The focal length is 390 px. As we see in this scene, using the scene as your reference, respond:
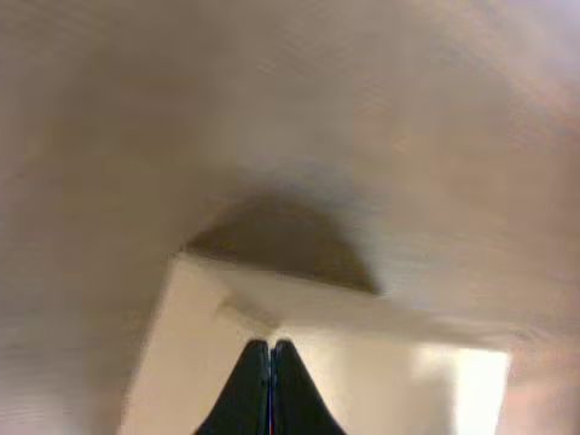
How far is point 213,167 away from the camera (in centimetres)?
22.3

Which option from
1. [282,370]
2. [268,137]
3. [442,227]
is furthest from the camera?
[442,227]

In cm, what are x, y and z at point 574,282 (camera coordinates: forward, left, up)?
(60.3, -43.0, -9.8)

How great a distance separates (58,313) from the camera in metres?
0.189

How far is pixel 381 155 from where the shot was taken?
302 mm

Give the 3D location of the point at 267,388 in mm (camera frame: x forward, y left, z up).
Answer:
(72, 4, -32)

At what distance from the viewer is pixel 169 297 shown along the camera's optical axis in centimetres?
21.4

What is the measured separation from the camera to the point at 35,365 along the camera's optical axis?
7.37 inches

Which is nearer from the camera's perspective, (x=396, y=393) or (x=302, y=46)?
(x=396, y=393)

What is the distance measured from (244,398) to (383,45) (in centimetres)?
27.7

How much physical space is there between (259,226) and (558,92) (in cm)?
41.2

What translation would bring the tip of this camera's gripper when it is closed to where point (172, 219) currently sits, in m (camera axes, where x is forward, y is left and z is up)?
(0.120, 0.061, 0.033)

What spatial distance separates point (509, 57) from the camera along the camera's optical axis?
0.380 m

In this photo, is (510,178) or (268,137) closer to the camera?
(268,137)

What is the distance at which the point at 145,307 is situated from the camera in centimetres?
21.5

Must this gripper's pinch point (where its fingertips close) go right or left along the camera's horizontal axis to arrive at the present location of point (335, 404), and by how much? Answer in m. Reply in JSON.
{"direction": "right", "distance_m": 0.024}

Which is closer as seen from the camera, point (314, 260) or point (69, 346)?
point (69, 346)

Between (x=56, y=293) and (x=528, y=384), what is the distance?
0.637 m

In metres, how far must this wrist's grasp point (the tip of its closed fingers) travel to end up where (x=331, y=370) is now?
0.078

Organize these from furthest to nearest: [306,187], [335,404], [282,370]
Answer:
[306,187]
[335,404]
[282,370]

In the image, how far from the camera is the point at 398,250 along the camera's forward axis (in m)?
0.336

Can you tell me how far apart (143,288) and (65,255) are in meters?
0.043

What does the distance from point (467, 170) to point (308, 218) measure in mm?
191

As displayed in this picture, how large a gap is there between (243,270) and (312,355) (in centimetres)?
9.2

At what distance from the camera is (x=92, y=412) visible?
208 millimetres

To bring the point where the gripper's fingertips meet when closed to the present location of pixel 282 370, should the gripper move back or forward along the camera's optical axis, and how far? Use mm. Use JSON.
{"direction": "back", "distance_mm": 20}

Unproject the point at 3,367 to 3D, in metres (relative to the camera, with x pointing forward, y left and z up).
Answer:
(0.179, 0.136, -0.071)
